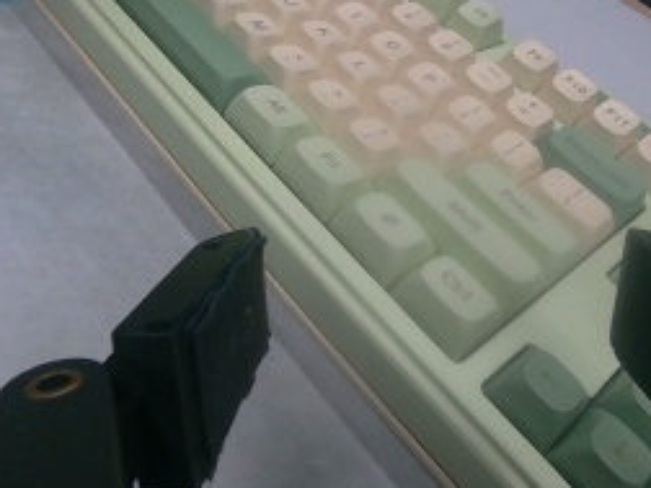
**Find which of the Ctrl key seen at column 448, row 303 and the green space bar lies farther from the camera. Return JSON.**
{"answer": "green space bar"}

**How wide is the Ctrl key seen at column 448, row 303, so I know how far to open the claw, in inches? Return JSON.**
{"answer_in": 0.9}

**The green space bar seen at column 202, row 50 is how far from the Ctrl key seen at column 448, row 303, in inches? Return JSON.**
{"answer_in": 4.0}

